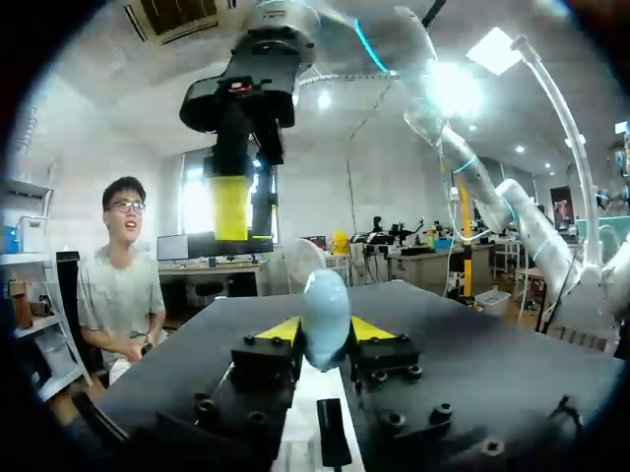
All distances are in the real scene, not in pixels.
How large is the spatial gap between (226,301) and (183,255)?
2.090 meters

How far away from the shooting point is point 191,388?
0.577 ft

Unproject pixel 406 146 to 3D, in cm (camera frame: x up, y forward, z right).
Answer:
(149.5, 285.1, 129.3)

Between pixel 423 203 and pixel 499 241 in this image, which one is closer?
pixel 499 241

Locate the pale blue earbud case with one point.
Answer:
(325, 317)

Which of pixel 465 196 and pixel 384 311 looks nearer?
pixel 384 311

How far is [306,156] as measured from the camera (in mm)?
2783

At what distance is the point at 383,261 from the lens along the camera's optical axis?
86.55 inches

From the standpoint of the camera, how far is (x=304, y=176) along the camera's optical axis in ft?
9.126

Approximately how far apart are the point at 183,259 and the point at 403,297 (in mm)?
2552

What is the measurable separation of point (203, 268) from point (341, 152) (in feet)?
7.755

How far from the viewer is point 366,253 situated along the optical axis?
2.235m

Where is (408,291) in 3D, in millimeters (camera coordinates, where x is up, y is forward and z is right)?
(-158, 589, 258)

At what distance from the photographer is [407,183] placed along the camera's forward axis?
2840 millimetres

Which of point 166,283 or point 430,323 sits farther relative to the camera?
point 166,283

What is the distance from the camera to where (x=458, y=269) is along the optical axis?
1.601m

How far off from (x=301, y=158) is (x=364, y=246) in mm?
1547

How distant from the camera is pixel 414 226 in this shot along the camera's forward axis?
282.7 cm
